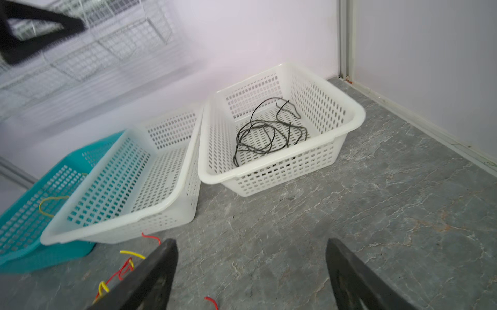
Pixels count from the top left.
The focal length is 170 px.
Question: How far in the gripper's pointing direction does the white basket near <332, 114> lie beyond the fingertips, in centimetres? Tell me briefly.
Answer: I'd say 24.5 centimetres.

Question: left or right of the gripper, the white basket near <332, 114>? Tell me briefly.
Answer: I'd say right.

